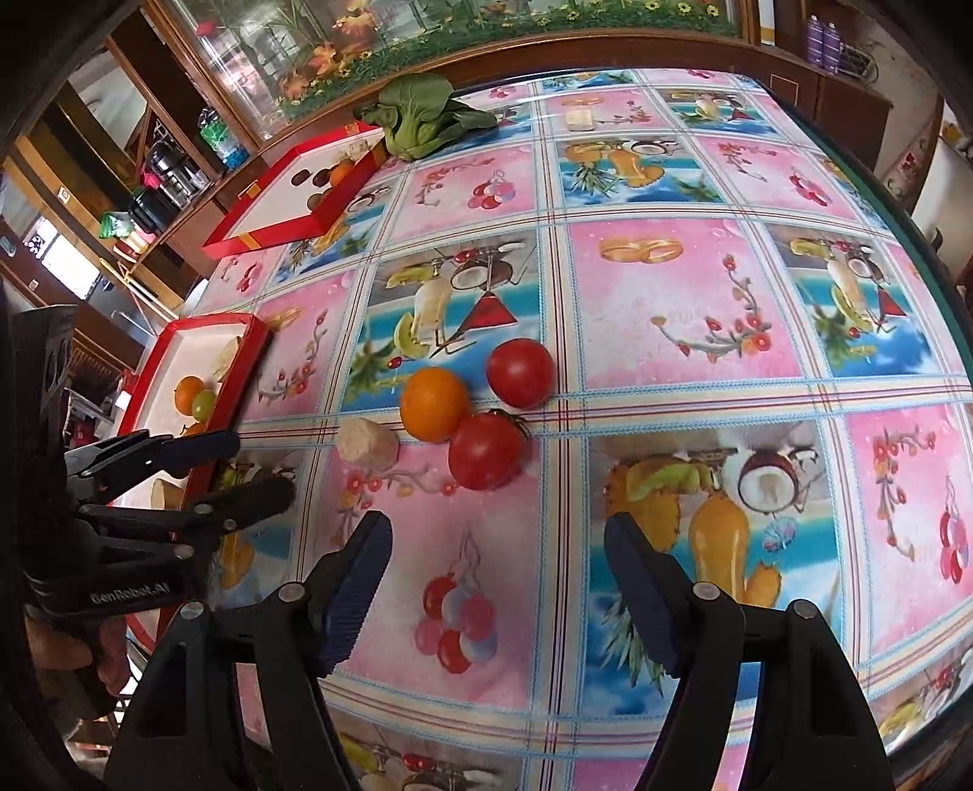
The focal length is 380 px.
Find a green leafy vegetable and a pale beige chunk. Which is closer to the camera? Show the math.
Green leafy vegetable: pixel (420, 116), depth ~ 29.3 cm
Pale beige chunk: pixel (367, 445), depth ~ 16.9 cm
Compare the depths: 16.9 < 29.3
Closer: pale beige chunk
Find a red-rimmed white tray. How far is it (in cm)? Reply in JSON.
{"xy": [244, 365], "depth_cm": 24.3}
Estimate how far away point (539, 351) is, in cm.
16.6
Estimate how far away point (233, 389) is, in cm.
23.6
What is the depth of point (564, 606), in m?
0.141
